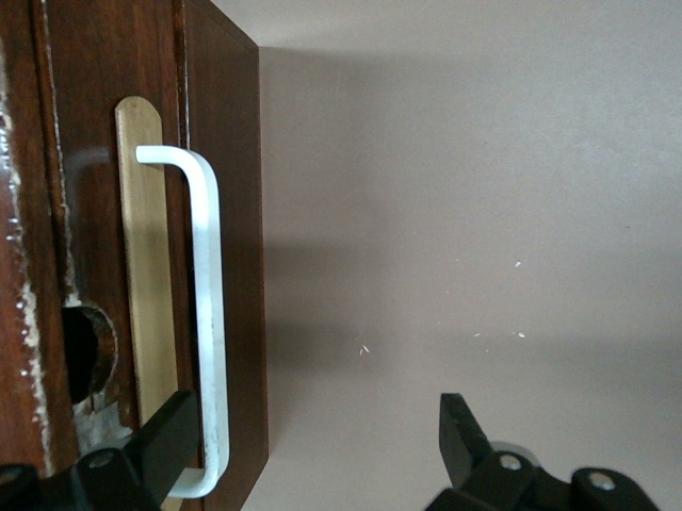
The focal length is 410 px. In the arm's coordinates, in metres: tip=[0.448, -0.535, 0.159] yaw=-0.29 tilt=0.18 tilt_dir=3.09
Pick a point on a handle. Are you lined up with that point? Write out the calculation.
Handle: pixel (195, 483)
Spot straight below the gripper: (368, 309)
Offset right in the picture ~ -0.065 m
Offset up in the picture ~ -0.048 m
Picture right, in the arm's axes = (cos(yaw), sin(yaw)) = (cos(-0.29), sin(-0.29)) = (0.958, -0.286)
Picture up, in the arm's axes = (-sin(yaw), cos(yaw)) = (0.286, 0.958)
Move = offset right * picture right + offset up * picture up = -0.065 * (0.958, -0.286) + (-0.048) * (0.286, 0.958) = (-0.076, -0.027) m
Target = tip + move = (0.448, -0.535) + (-0.076, -0.027) = (0.372, -0.562) m
Length of the move = sqrt((-0.076)**2 + (-0.027)**2) = 0.081 m
Lined up (within 0.02 m)? 0.081 >= 0.02, so no
